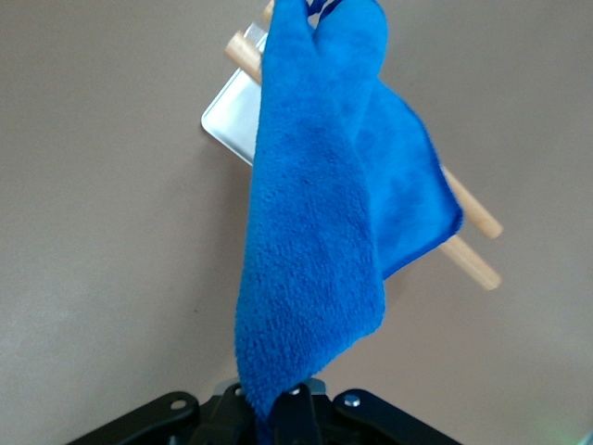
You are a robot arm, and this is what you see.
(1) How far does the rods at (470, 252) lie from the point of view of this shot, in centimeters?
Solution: approx. 25.0 centimeters
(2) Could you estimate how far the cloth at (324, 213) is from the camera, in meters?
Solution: approx. 0.142 meters
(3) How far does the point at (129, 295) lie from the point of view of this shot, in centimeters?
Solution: approx. 32.3 centimeters
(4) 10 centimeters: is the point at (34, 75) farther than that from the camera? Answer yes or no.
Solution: yes
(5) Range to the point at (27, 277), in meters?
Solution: approx. 0.302 meters
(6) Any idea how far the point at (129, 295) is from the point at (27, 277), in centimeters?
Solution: approx. 8.2 centimeters
